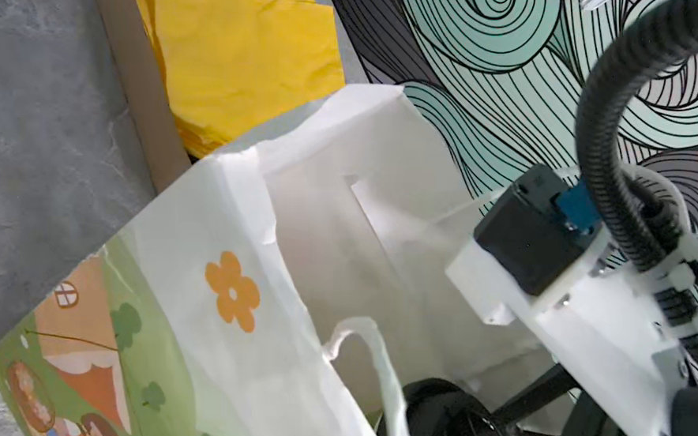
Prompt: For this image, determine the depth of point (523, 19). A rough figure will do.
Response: approx. 25 inches

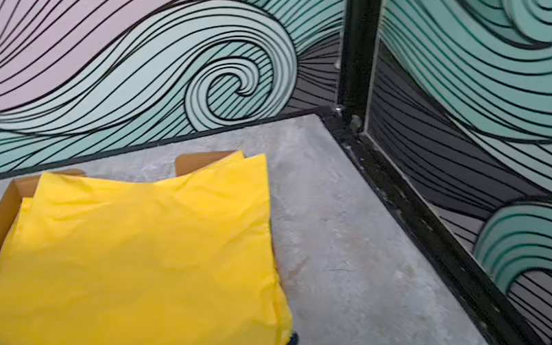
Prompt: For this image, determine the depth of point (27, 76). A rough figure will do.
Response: approx. 18 inches

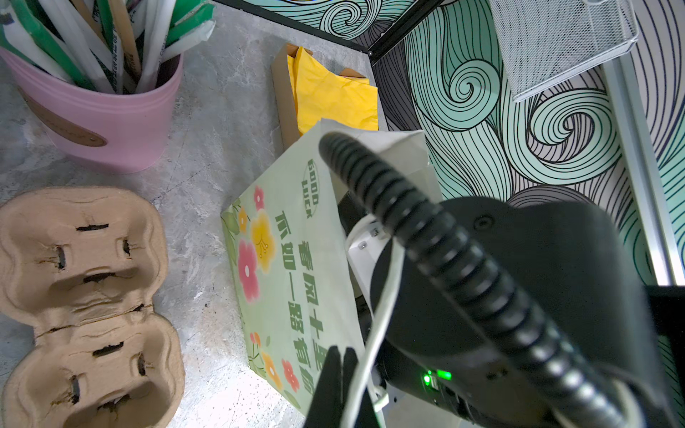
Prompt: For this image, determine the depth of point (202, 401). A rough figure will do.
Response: approx. 12 inches

